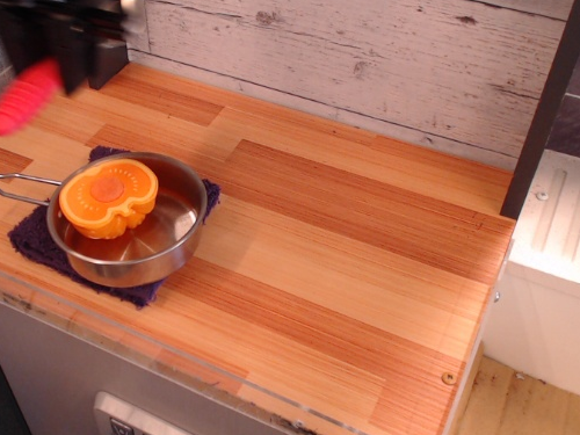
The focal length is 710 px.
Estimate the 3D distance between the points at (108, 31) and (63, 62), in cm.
3.2
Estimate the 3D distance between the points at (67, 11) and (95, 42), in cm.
3.3
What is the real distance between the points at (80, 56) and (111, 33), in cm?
2.3
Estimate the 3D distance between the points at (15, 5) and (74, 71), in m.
0.045
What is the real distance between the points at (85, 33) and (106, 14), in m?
0.015
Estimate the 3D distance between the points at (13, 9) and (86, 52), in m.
0.044
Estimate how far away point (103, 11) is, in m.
0.366
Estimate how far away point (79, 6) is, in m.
0.359
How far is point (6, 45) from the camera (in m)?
0.385
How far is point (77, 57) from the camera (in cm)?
37.2
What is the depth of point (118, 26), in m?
0.358
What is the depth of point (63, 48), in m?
0.369
